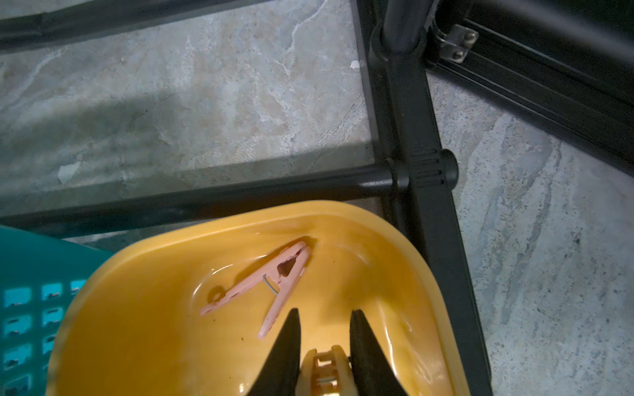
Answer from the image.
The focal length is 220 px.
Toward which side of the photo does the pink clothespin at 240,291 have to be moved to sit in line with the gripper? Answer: right
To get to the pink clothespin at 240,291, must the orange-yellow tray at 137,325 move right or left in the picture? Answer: right
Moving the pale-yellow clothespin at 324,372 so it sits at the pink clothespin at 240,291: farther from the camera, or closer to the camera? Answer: farther
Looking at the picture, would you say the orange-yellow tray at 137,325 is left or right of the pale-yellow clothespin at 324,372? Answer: left
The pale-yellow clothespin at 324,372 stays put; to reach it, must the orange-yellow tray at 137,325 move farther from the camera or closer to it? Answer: closer
